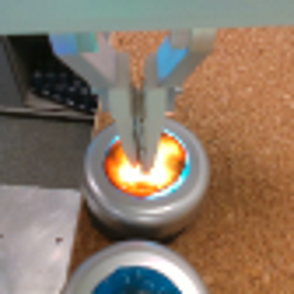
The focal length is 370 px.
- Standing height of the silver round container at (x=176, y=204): 0.038 meters.
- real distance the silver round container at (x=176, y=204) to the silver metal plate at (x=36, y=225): 0.520 meters.
